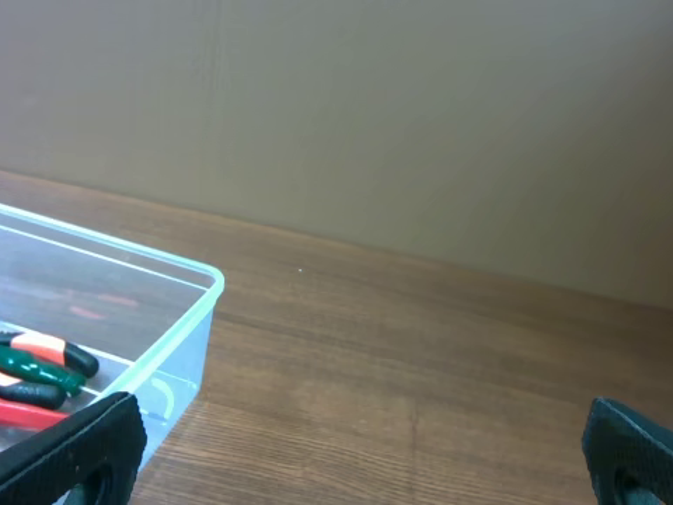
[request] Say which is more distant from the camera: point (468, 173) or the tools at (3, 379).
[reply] point (468, 173)
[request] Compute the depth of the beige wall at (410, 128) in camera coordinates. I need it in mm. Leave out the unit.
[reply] 573
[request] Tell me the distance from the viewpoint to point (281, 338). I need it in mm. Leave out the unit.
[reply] 422
